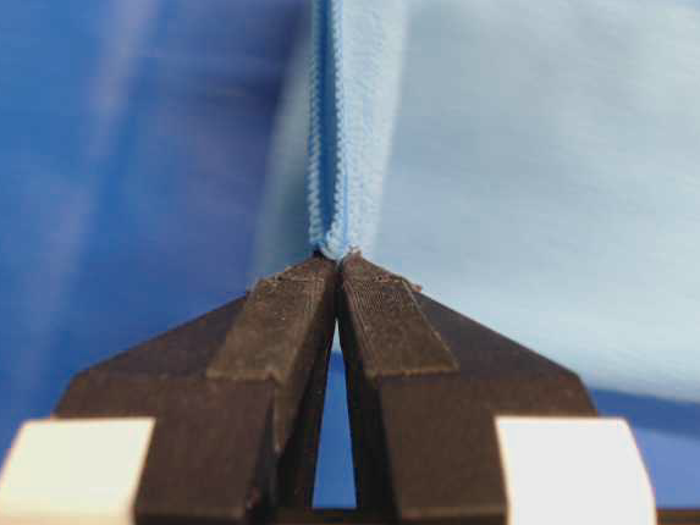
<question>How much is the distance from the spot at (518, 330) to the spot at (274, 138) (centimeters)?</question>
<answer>17.4 centimeters.</answer>
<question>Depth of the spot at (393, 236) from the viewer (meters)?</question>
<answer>0.254 meters.</answer>
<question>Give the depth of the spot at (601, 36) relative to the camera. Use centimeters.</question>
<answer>26.9 centimeters.</answer>
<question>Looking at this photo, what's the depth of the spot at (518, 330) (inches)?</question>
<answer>4.4 inches.</answer>
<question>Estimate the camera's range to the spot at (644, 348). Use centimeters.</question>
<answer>23.8 centimeters.</answer>
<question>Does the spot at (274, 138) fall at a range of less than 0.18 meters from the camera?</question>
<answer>No.</answer>
